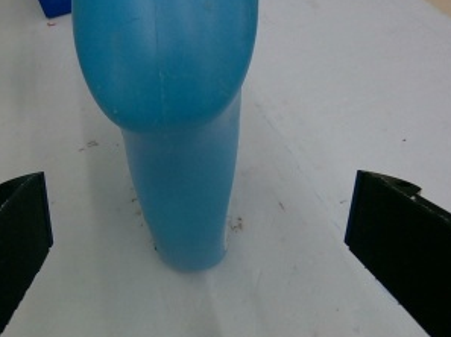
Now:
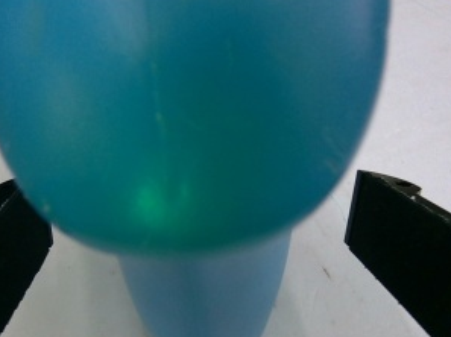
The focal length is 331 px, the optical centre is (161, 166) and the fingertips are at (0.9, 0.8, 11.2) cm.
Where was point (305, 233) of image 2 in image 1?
[265, 177]
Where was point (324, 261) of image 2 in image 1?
[279, 198]
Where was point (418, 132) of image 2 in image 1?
[360, 100]
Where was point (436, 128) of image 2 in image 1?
[375, 97]
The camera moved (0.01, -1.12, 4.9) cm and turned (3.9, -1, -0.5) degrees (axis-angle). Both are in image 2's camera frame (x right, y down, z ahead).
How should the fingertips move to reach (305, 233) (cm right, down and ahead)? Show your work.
Match in image 1: (265, 177)
Lens distortion: small
With the camera's turn undone = (265, 177) rotated by (-3.9, 1, 0.5) degrees = (272, 201)
Parallax in x = 272 - 305 = -33 px
Pixels from centre = 272 - 161 = 111 px
Depth = (focal length * move right - pixels from centre * move ahead) / parallax = (331 * 0.01 - 111 * 4.9) / (-33) = (3.31 - 543.9) / (-33) = -540.59 / (-33) = 16.4 cm
Right of the camera = (x - centre x) * depth / focal length = (305 - 161) * 16.4 / 331 = 7.1 cm
Down from the camera = (y - centre y) * depth / focal length = (233 - 166) * 16.4 / 331 = 3.3 cm
From the fingertips = (right, down, depth) - fingertips = (7.1, 3.3, 16.4) - (0.9, 0.8, 11.2) = (6.2, 2.5, 5.2) cm
Between the fingers? no
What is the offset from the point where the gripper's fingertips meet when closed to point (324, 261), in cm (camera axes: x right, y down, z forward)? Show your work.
Match in image 1: (279, 198)
Lens distortion: small
With the camera's turn undone = (279, 198) rotated by (-3.9, 1, 0.5) degrees = (286, 222)
Parallax in y = 222 - 261 = -39 px
Pixels from centre = 222 - 166 = 56 px
Depth = (focal length * move down - pixels from centre * move ahead) / parallax = (331 * (-1.12) - 56 * 4.9) / (-39) = (-370.72 - 274.4) / (-39) = -645.12 / (-39) = 16.5 cm
Right of the camera = (x - centre x) * depth / focal length = (324 - 161) * 16.5 / 331 = 8.1 cm
Down from the camera = (y - centre y) * depth / focal length = (261 - 166) * 16.5 / 331 = 4.7 cm
From the fingertips = (right, down, depth) - fingertips = (8.1, 4.7, 16.5) - (0.9, 0.8, 11.2) = (7.2, 3.9, 5.3) cm
Between the fingers? no
